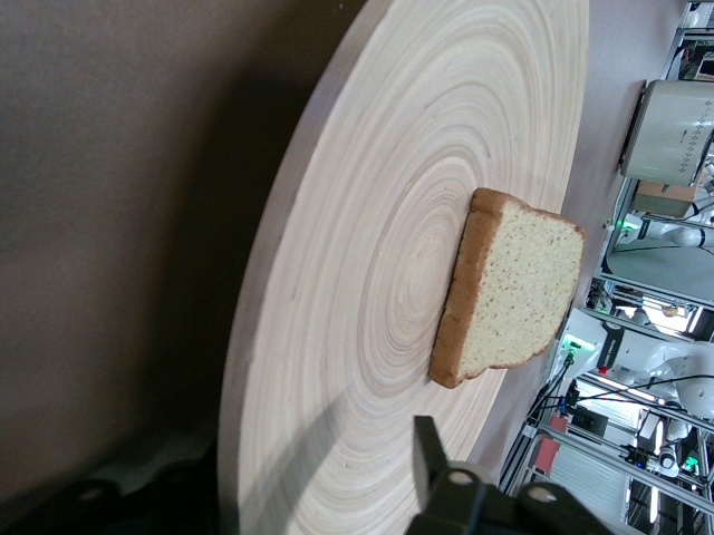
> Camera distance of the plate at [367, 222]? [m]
0.149
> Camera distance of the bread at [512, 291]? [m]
0.268
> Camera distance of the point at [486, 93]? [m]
0.196
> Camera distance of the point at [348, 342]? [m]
0.167
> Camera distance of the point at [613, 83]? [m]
0.654
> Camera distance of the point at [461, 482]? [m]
0.111
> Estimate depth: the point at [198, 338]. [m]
0.124
